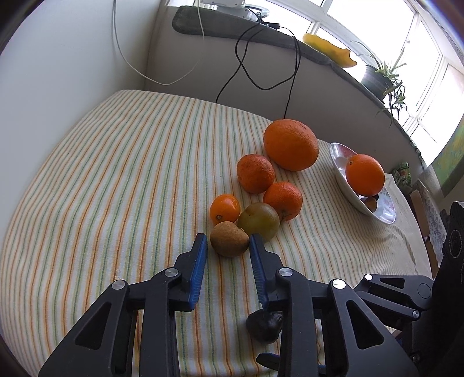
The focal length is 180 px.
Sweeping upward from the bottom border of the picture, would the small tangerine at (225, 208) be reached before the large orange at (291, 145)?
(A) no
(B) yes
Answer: (B) yes
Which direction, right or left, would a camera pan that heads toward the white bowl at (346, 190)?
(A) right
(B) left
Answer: (A) right
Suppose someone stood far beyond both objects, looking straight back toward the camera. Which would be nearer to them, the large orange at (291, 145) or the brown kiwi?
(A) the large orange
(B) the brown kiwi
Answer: (A) the large orange
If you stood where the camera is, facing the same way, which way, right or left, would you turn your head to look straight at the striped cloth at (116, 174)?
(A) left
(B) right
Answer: (A) left
